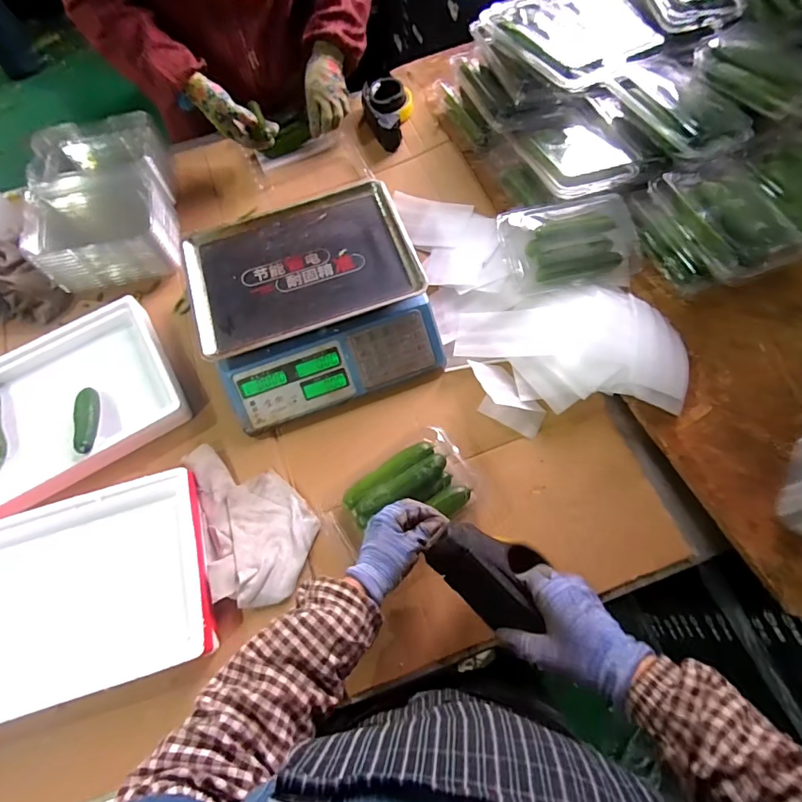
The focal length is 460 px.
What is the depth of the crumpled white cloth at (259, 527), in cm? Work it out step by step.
Edge pixels: (214, 450), (214, 602)
Actual size ≈ 21.0 cm
Apparent size = 602 − 450 = 152 px
Depth = focal length × actual size / apparent size = 460 × 21.0 / 152 = 63.6 cm
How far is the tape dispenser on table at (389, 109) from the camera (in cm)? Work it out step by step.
Edge pixels: (389, 76), (389, 153)
Actual size ≈ 15.4 cm
Apparent size = 153 − 76 = 77 px
Depth = focal length × actual size / apparent size = 460 × 15.4 / 77 = 92.0 cm
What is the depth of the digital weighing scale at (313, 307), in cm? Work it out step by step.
Edge pixels: (198, 343), (424, 271)
Actual size ≈ 37.2 cm
Apparent size = √((424 − 198)² + (343 − 271)²) = 237 px
Depth = focal length × actual size / apparent size = 460 × 37.2 / 237 = 72.2 cm
